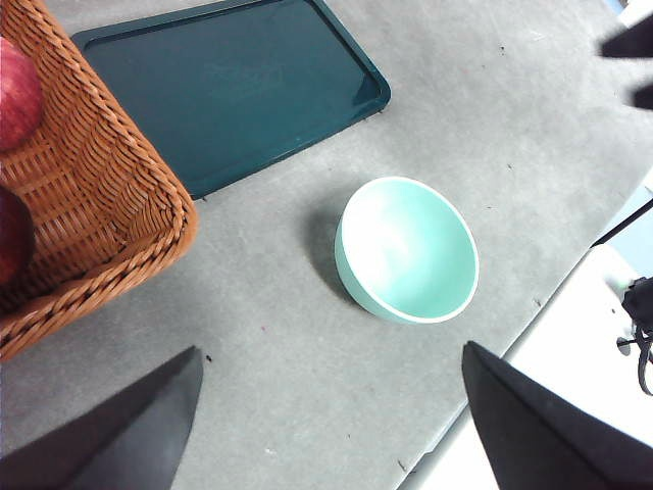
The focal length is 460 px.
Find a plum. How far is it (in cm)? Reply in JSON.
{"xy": [11, 235], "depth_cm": 24.3}
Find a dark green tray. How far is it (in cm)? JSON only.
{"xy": [235, 86], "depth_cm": 41.0}
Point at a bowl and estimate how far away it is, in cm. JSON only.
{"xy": [409, 250], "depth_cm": 42.3}
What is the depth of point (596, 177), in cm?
58.8
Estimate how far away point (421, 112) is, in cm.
50.3
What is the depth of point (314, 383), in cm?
33.7
